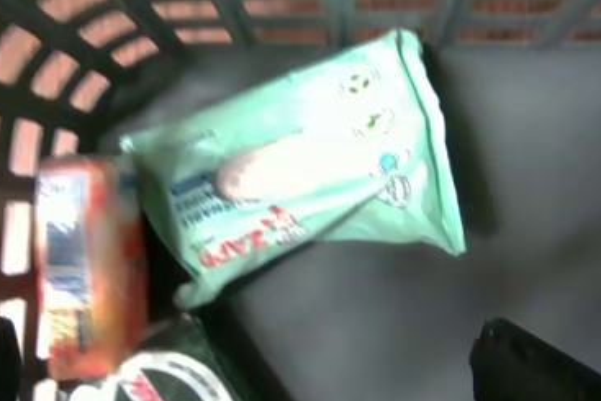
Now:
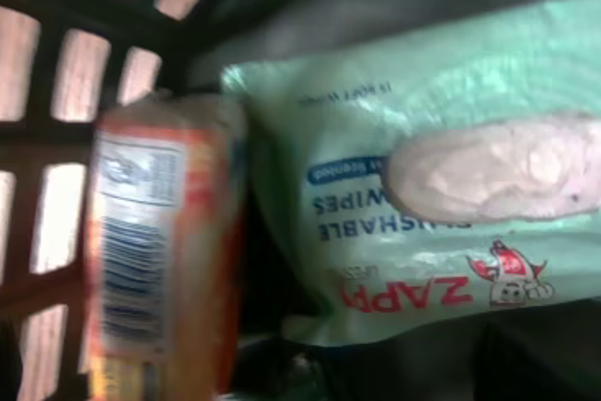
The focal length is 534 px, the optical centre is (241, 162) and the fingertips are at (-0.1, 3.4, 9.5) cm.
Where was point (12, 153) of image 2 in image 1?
out of view
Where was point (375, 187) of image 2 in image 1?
[208, 189]
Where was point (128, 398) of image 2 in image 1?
[69, 339]
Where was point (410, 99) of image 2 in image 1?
[225, 138]
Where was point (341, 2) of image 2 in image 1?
[190, 90]
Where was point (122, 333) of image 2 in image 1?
[61, 293]
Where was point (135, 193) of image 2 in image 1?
[60, 203]
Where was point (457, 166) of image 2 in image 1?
[252, 169]
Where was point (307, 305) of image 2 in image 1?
[182, 274]
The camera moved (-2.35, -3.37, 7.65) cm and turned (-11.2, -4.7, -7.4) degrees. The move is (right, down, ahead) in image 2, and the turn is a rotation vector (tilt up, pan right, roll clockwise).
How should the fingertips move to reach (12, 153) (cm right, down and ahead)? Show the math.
Match in image 1: out of view, so can't triangulate
Depth ≈ 10.4 cm
Right of the camera = (x − centre x) × depth ÷ focal length = (12 − 241) × 10.4 ÷ 534 = -4.5 cm
Down from the camera = (y − centre y) × depth ÷ focal length = (153 − 162) × 10.4 ÷ 534 = -0.2 cm
Offset = (right, down, depth) − fingertips = (-4.5, -0.2, 10.4) − (-0.1, 3.4, 9.5) = (-4.4, -3.6, 0.9) cm
Between the fingers? no
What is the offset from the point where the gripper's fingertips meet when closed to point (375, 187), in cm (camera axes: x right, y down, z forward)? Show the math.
Match in image 1: (208, 189)
Lens distortion: small
Corrected for the turn = (208, 189) rotated by (11.2, 4.7, 7.4) degrees = (255, 83)
Parallax in x = 255 − 375 = -120 px
Pixels from centre = 255 − 241 = 14 px
Depth = (focal length × move right − pixels from centre × move ahead) ÷ parallax = (534 × (-2.35) − 14 × 7.65) ÷ (-120) = (-1254.9 − 107.1) ÷ (-120) = -1362 ÷ (-120) = 11.3 cm
Right of the camera = (x − centre x) × depth ÷ focal length = (375 − 241) × 11.3 ÷ 534 = 2.8 cm
Down from the camera = (y − centre y) × depth ÷ focal length = (187 − 162) × 11.3 ÷ 534 = 0.5 cm
Offset = (right, down, depth) − fingertips = (2.8, 0.5, 11.3) − (-0.1, 3.4, 9.5) = (2.9, -2.9, 1.8) cm
Between the fingers? no
